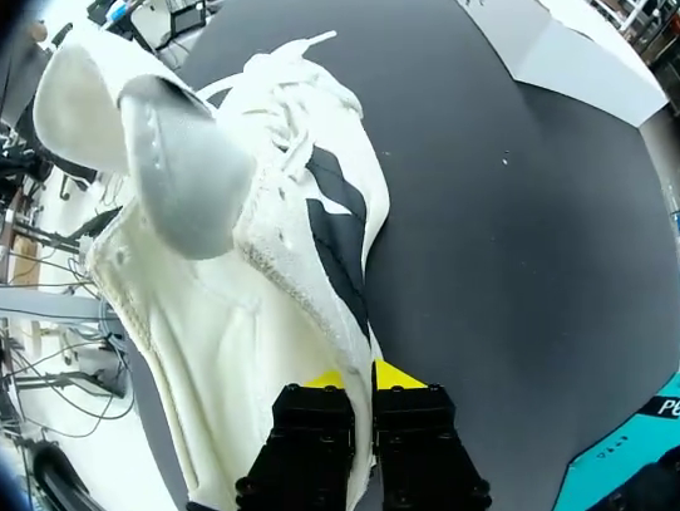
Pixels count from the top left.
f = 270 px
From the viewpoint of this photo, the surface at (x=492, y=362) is 6.0 inches away.
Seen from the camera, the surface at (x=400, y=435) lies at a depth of 2.6 inches.
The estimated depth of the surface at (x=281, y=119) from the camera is 6.5 inches.
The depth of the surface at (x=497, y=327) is 6.2 inches.
